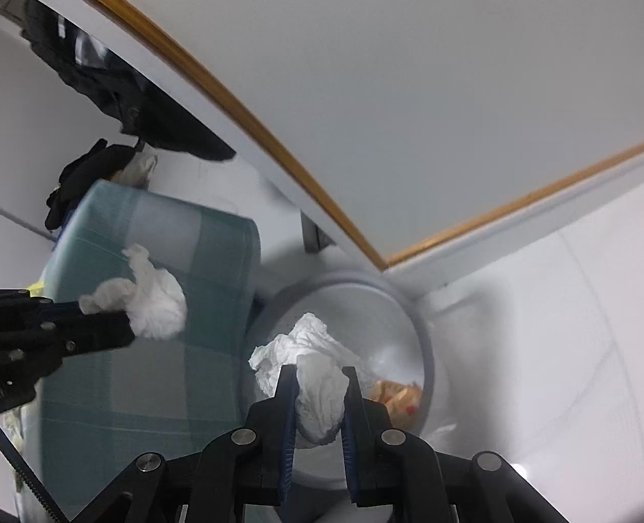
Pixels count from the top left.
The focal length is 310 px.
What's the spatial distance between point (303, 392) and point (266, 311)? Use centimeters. 24.3 cm
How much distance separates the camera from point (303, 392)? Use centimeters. 10.3 cm
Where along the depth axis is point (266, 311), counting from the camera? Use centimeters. 34.0 cm
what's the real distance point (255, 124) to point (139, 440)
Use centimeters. 25.6 cm
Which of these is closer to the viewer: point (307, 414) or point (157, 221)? point (307, 414)
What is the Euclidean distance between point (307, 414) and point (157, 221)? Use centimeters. 27.2 cm
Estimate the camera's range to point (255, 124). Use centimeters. 20.9 cm
